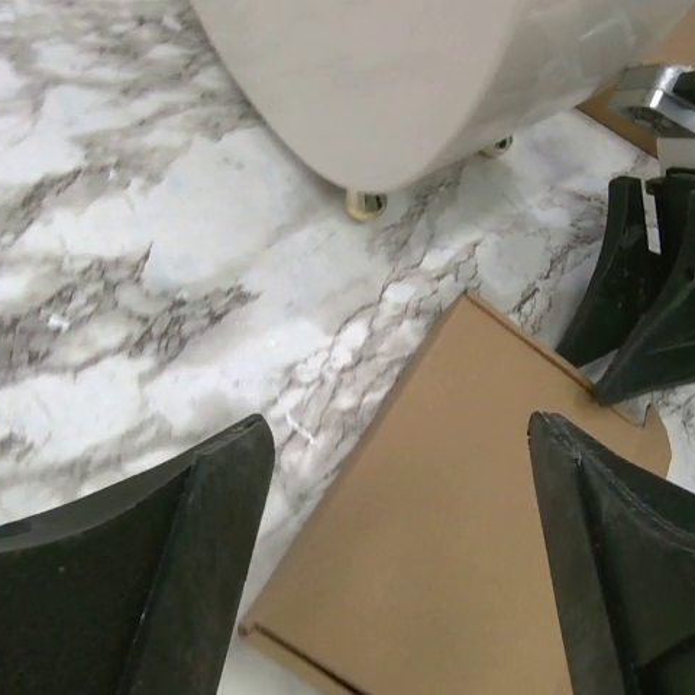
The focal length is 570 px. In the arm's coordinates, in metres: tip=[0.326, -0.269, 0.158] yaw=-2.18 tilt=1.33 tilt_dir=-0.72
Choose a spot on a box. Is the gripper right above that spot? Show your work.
Box: pixel (411, 587)
Where the gripper would land: (290, 510)
Offset right in the image ~ 0.049 m
Offset up in the image ~ -0.034 m
Image right, in the arm's axes = (cos(yaw), sin(yaw)) = (cos(-2.18), sin(-2.18)) = (-0.572, -0.820)
Image up, in the arm's axes = (-sin(yaw), cos(yaw)) = (0.820, -0.572)
Move = offset right * image right + offset up * image up = 0.049 * (-0.572, -0.820) + (-0.034) * (0.820, -0.572) = (-0.056, -0.021) m
New position = tip + move = (0.326, -0.269) + (-0.056, -0.021) = (0.270, -0.290) m
Length of the move = sqrt((-0.056)**2 + (-0.021)**2) = 0.060 m
Lined up (within 0.02 m)? 0.060 >= 0.02, so no
